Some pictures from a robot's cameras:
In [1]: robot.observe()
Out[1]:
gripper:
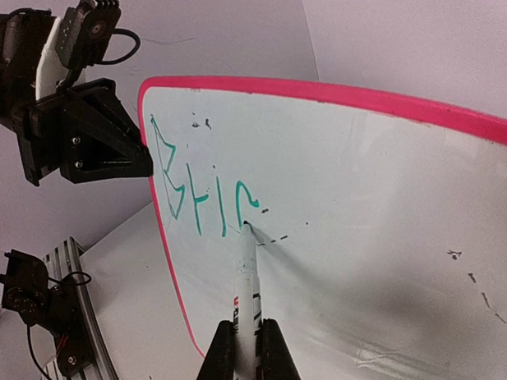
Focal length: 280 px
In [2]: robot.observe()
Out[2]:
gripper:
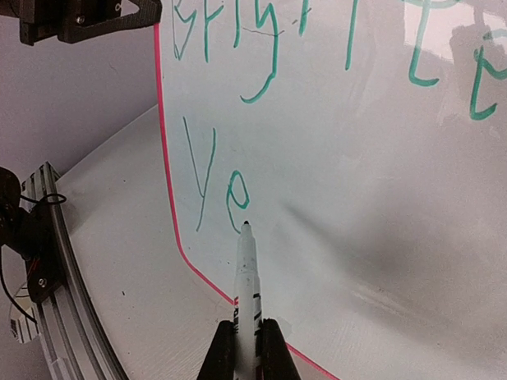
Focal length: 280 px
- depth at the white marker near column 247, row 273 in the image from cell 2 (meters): 0.107
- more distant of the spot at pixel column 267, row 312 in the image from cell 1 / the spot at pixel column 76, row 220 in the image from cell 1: spot at pixel column 76, row 220 in the image from cell 1
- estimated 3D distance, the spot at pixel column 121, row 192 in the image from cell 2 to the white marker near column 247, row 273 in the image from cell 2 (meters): 0.362
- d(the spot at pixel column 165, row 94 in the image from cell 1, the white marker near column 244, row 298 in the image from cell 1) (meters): 0.110
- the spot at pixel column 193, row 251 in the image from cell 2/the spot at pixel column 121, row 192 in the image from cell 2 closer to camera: spot at pixel column 193, row 251 in the image from cell 2
